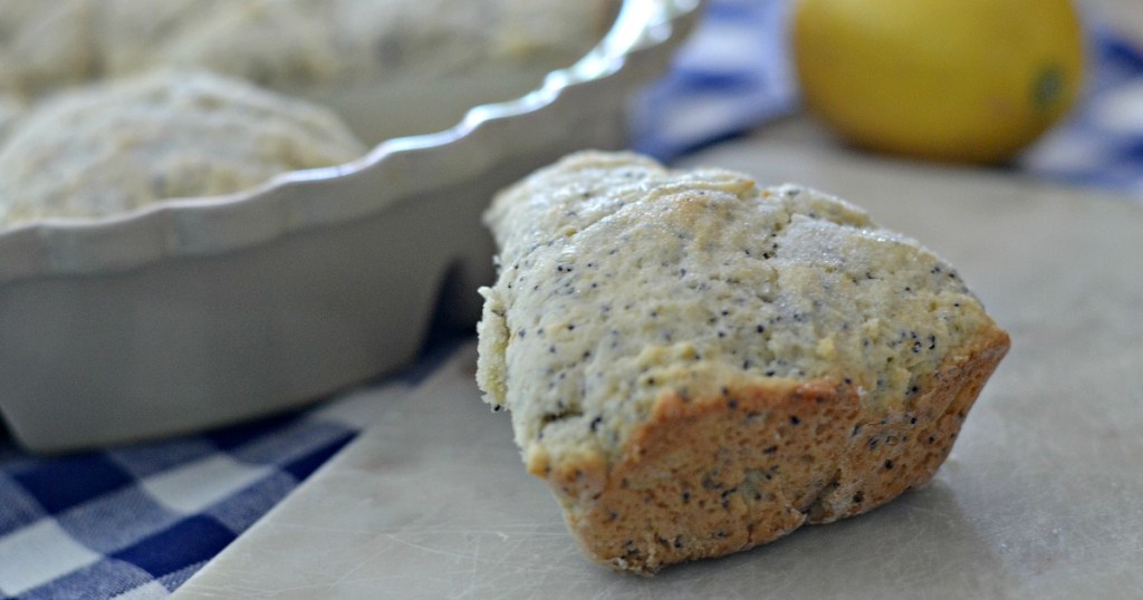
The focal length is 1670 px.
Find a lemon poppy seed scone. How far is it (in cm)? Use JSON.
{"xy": [719, 354], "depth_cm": 29.0}
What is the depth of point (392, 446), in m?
0.36
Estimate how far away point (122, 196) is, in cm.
37.3
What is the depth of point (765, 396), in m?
0.28
